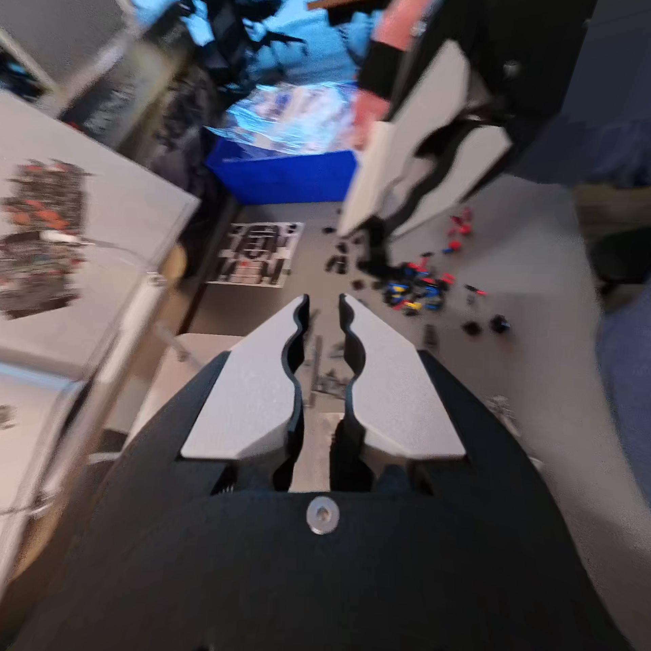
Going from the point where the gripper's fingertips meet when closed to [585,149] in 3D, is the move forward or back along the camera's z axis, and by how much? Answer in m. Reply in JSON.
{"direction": "forward", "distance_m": 0.087}

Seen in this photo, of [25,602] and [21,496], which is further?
[25,602]

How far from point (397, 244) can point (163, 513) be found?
0.453 meters

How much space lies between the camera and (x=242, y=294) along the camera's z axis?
0.476 metres

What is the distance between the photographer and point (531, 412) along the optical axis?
298 mm

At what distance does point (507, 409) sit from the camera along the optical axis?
0.983 feet

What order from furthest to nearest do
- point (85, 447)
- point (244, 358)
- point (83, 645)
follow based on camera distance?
point (85, 447) → point (244, 358) → point (83, 645)

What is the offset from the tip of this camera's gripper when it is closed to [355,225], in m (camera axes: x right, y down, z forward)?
(0.019, -0.048, 0.021)

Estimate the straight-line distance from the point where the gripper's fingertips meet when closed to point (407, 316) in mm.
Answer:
260

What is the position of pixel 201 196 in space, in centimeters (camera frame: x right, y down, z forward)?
(-24.4, -25.3, 53.6)

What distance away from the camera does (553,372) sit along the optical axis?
31.0cm

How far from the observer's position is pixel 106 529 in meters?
0.051

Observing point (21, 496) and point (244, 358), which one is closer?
point (244, 358)

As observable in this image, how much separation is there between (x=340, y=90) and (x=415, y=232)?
0.970 feet

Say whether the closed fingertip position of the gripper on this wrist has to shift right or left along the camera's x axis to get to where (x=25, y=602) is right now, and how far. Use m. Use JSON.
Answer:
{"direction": "left", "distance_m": 0.365}

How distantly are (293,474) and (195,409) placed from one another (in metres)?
0.297

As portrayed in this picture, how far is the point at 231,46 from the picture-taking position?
1.883 m

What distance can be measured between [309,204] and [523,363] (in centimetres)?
44.6

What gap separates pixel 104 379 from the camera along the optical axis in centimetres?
22.9

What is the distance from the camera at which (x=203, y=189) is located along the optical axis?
54.1cm

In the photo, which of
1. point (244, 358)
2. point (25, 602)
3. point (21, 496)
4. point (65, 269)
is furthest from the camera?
point (25, 602)

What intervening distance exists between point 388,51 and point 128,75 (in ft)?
1.469

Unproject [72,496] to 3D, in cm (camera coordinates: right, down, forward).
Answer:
(-35.3, 23.9, 38.1)

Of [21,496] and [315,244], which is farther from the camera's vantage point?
[315,244]

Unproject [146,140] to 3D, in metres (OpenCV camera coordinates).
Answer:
(-0.275, -0.285, 0.421)

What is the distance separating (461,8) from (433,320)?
29.9 centimetres

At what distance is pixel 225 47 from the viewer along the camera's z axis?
1.819 meters
